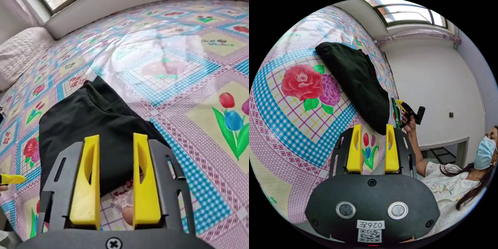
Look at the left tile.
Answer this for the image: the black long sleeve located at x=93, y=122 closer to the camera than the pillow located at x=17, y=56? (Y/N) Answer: Y
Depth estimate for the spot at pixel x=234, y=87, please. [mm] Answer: 294 mm
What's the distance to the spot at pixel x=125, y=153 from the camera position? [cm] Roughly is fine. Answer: 28 cm
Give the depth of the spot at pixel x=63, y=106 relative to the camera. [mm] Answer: 477 mm
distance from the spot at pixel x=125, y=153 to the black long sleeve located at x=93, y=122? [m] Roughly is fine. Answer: 0.13 m
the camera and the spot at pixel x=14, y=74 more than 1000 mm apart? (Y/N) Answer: Y
